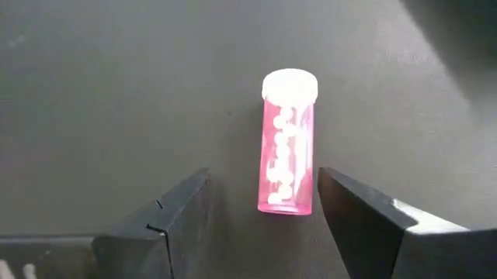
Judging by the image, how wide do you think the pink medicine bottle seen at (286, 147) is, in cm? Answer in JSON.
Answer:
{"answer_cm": 2.2}
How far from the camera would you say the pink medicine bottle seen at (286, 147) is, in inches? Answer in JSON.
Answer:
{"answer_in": 4.1}
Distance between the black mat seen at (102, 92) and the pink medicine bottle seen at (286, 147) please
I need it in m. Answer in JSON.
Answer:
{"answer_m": 0.108}
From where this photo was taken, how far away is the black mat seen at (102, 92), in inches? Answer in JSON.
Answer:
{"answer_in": 5.5}
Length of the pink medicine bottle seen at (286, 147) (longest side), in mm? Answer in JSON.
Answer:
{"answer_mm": 64}
